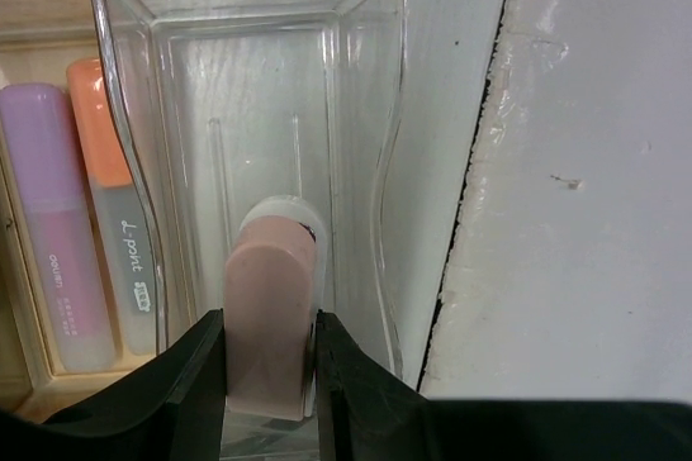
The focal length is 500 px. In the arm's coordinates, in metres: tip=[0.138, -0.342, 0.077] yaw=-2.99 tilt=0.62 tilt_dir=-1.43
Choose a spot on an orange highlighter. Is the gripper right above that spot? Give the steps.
Orange highlighter: at (118, 210)
Going straight down, the gripper lands at: (268, 323)
Gap right in the image ≈ -0.059 m
Gap up in the image ≈ 0.026 m
Image right, in the arm's axes = (cos(yaw), sin(yaw)) = (cos(-2.99), sin(-2.99)) = (-0.989, -0.151)
Image up, in the arm's axes = (-sin(yaw), cos(yaw)) = (0.151, -0.989)
Move = gap right · image right + gap up · image up = -0.059 · (-0.989, -0.151) + 0.026 · (0.151, -0.989) = (0.062, -0.017) m
Target = tip + move = (0.138, -0.342) + (0.062, -0.017) = (0.200, -0.359) m
Distance to move = √(0.062² + (-0.017)²) = 0.064 m
Lined up (within 0.02 m)? 0.064 ≥ 0.02, so no
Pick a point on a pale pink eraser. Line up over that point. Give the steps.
Pale pink eraser: at (270, 264)
Going straight down, the gripper lands at: (268, 323)
Gap right in the image ≈ 0.002 m
Gap up in the image ≈ 0.024 m
Image right, in the arm's axes = (cos(yaw), sin(yaw)) = (cos(-2.99), sin(-2.99)) = (-0.989, -0.151)
Image up, in the arm's axes = (-sin(yaw), cos(yaw)) = (0.151, -0.989)
Move = gap right · image right + gap up · image up = 0.002 · (-0.989, -0.151) + 0.024 · (0.151, -0.989) = (0.002, -0.024) m
Target = tip + move = (0.138, -0.342) + (0.002, -0.024) = (0.140, -0.366) m
Distance to move = √(0.002² + (-0.024)²) = 0.024 m
Lined up before moving (within 0.02 m)? 0.024 ≥ 0.02, so no
